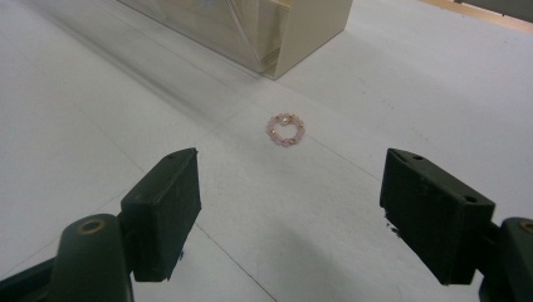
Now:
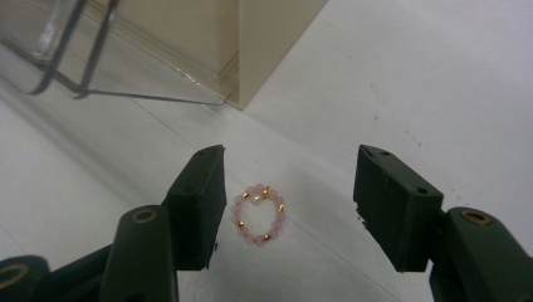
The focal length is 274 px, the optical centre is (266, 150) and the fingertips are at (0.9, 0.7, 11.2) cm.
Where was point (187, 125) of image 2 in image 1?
[237, 83]
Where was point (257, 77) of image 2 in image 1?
[288, 60]
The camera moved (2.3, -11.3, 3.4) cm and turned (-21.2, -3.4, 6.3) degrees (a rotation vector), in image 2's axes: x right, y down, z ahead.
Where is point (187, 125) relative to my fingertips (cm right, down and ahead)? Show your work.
Match in image 1: (237, 83)
Lens distortion: small
With the camera's turn undone = (237, 83) rotated by (21.2, 3.4, -6.3) degrees = (235, -37)
Parallax in y = -37 - 125 = -162 px
Pixels from centre = -37 - 150 = -187 px
Depth = (focal length * move down - pixels from centre * move ahead) / parallax = (274 * (-11.3) - (-187) * 3.4) / (-162) = (-3096.2 - (-635.8)) / (-162) = -2460.4 / (-162) = 15.2 cm
Right of the camera = (x - centre x) * depth / focal length = (187 - 266) * 15.2 / 274 = -4.4 cm
Down from the camera = (y - centre y) * depth / focal length = (125 - 150) * 15.2 / 274 = -1.4 cm
From the fingertips = (right, down, depth) - fingertips = (-4.4, -1.4, 15.2) - (0.9, 0.7, 11.2) = (-5.3, -2.1, 4.0) cm
Would closing now pinch that exact spot? no
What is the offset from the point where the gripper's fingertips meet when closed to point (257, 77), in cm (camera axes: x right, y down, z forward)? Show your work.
Match in image 1: (288, 60)
Lens distortion: small
With the camera's turn undone = (288, 60) rotated by (21.2, 3.4, -6.3) degrees = (293, -79)
Parallax in y = -79 - 77 = -156 px
Pixels from centre = -79 - 150 = -229 px
Depth = (focal length * move down - pixels from centre * move ahead) / parallax = (274 * (-11.3) - (-229) * 3.4) / (-156) = (-3096.2 - (-778.6)) / (-156) = -2317.6 / (-156) = 14.9 cm
Right of the camera = (x - centre x) * depth / focal length = (257 - 266) * 14.9 / 274 = -0.5 cm
Down from the camera = (y - centre y) * depth / focal length = (77 - 150) * 14.9 / 274 = -4.0 cm
From the fingertips = (right, down, depth) - fingertips = (-0.5, -4.0, 14.9) - (0.9, 0.7, 11.2) = (-1.4, -4.7, 3.7) cm
Would closing now pinch that exact spot? no
